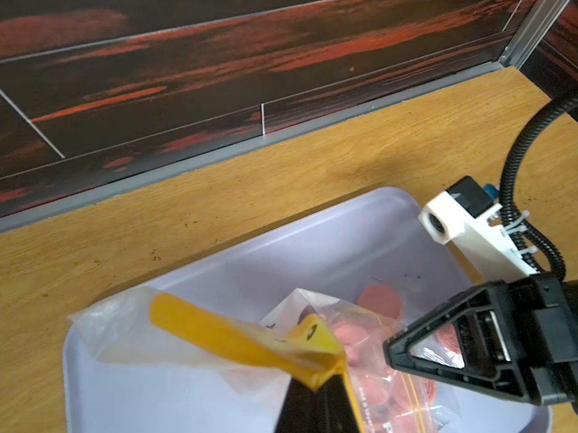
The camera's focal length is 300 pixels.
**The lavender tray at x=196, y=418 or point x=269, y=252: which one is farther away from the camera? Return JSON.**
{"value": "point x=269, y=252"}

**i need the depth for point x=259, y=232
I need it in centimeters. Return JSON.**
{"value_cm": 34.6}

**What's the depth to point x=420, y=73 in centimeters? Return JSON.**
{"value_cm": 48.2}

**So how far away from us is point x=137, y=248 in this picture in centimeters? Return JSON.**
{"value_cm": 33.6}

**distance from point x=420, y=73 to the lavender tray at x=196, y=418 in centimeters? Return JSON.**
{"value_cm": 53.5}

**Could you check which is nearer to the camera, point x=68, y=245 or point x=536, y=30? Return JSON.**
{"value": "point x=68, y=245"}

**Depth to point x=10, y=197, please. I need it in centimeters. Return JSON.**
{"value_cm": 35.5}

